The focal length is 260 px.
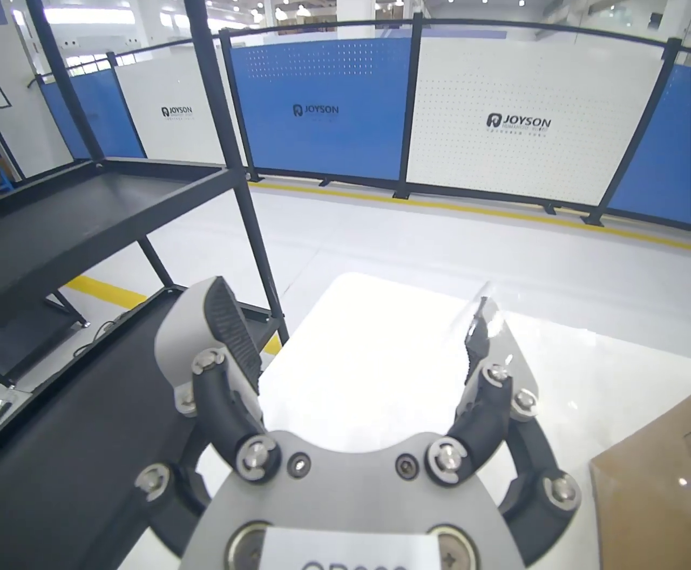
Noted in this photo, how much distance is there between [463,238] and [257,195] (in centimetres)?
177.4

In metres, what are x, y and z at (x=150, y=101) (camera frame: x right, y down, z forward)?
(-1.791, -1.624, 2.130)

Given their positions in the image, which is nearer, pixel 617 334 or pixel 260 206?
pixel 617 334

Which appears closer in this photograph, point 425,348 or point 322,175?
point 425,348

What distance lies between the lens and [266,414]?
0.837 feet

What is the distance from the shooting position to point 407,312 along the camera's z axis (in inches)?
14.10

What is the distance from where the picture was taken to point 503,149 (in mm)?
1804

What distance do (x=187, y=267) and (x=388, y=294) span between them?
1514 millimetres

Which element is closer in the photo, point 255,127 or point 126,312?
point 126,312

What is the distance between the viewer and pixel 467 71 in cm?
157.5

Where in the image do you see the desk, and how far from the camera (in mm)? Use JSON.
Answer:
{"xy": [378, 334], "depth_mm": 331}

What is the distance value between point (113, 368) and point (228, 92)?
7.856ft

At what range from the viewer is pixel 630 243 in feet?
5.419

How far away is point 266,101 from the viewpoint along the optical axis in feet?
6.650

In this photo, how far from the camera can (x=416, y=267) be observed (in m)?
1.474

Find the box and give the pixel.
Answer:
[643, 486]

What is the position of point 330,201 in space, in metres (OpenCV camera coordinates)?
(-0.190, -0.707, 2.180)

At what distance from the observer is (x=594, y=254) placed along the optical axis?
154.4 cm

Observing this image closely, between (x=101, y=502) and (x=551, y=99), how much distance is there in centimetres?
254.1
